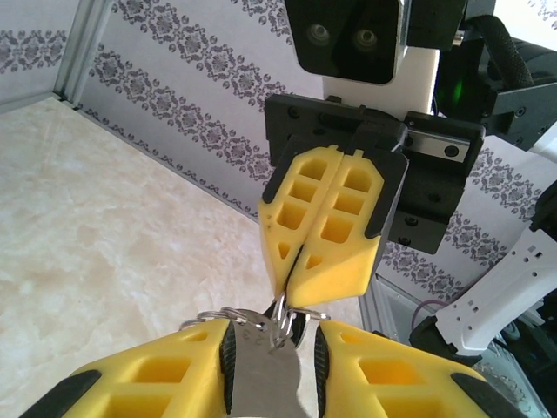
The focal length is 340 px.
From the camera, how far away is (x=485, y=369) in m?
0.787

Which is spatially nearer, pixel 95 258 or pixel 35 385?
pixel 35 385

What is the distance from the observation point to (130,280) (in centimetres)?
42.9

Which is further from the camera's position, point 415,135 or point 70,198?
point 70,198

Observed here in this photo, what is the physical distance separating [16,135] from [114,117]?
0.805 feet

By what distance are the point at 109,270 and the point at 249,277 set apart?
0.728 ft

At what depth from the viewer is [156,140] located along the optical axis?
2.421 ft

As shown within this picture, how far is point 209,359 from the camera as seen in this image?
70 mm

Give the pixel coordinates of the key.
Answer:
(265, 374)

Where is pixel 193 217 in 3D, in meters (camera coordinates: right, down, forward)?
(-0.138, 0.009, 0.598)

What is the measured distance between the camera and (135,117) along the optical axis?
2.356 ft

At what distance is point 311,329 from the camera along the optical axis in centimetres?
55.7

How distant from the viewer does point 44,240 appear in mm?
400

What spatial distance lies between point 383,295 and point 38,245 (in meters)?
0.676

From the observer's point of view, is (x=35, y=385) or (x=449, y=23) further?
(x=35, y=385)

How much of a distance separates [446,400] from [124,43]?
75.6 cm

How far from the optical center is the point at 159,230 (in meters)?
0.526

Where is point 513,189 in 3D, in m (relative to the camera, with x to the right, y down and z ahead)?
(0.509, -0.048, 0.717)
